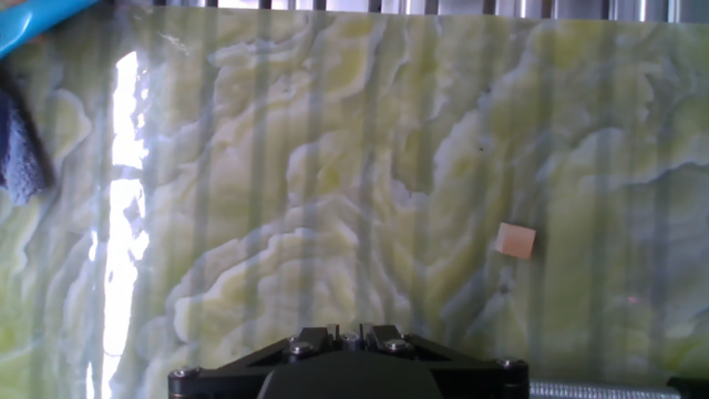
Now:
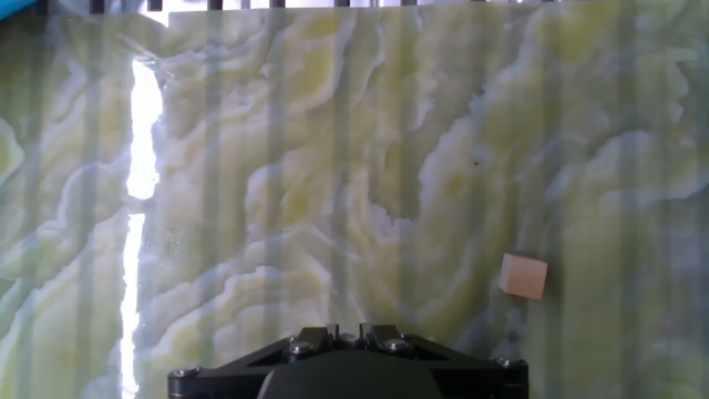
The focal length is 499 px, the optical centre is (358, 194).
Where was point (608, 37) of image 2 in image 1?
[593, 50]
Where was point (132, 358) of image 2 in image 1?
[186, 302]
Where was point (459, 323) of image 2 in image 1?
[461, 278]
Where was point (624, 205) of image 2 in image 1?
[598, 187]
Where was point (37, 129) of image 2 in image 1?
[104, 104]
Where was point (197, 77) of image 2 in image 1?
[248, 66]
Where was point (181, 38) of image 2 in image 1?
[234, 31]
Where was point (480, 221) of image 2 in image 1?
[482, 196]
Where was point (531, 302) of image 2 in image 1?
[520, 261]
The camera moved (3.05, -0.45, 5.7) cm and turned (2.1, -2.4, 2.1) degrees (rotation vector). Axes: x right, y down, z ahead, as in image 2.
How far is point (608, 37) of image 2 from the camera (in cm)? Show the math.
Match in image 1: (593, 50)
Lens distortion: small
Corrected for the turn = (593, 50) rotated by (-2.1, 2.4, -2.1) degrees = (611, 58)
Parallax in y = 58 - 37 = 21 px
Pixels from centre = 58 - 194 = -136 px
Depth = (focal length * move down - pixels from centre * move ahead) / parallax = (499 * (-0.45) - (-136) * 5.7) / 21 = (-224.55 - (-775.2)) / 21 = 550.65 / 21 = 26.2 cm
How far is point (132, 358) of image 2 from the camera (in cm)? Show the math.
Match in image 1: (186, 302)
Lens distortion: small
Corrected for the turn = (186, 302) rotated by (-2.1, 2.4, -2.1) degrees = (212, 326)
Parallax in x = 212 - 132 = 80 px
Pixels from centre = 212 - 358 = -146 px
Depth = (focal length * move right - pixels from centre * move ahead) / parallax = (499 * 3.05 - (-146) * 5.7) / 80 = (1521.95 - (-832.2)) / 80 = 2354.15 / 80 = 29.4 cm
